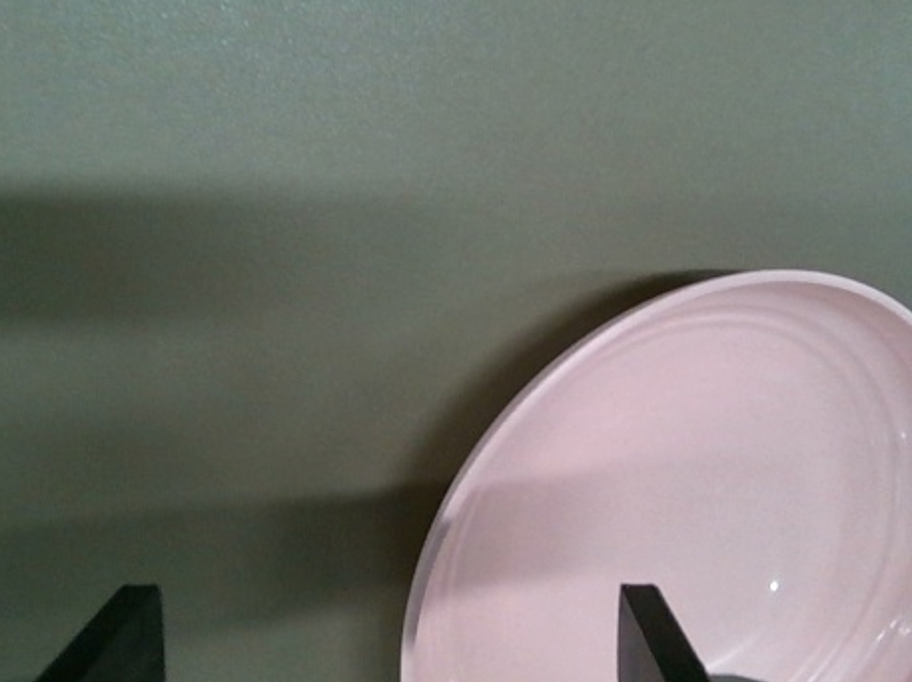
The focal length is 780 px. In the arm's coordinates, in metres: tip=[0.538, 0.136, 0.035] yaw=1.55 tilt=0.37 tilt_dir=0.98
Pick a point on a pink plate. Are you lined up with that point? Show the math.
Pink plate: at (757, 445)
Going straight down, the gripper lands at: (351, 504)
Error right in the picture ≈ 0.128 m
Error up in the picture ≈ -0.004 m
Picture right, in the arm's axes = (cos(yaw), sin(yaw)) = (cos(1.55), sin(1.55)) = (0.021, 1.000)
Picture up, in the arm's axes = (-sin(yaw), cos(yaw)) = (-1.000, 0.021)
Move = error right * picture right + error up * picture up = 0.128 * (0.021, 1.000) + (-0.004) * (-1.000, 0.021) = (0.007, 0.128) m
Goal = tip + move = (0.538, 0.136) + (0.007, 0.128) = (0.545, 0.264) m
Distance to move = sqrt(0.007^2 + 0.128^2) = 0.128 m
Lined up (within 0.02 m)? 0.128 >= 0.02, so no
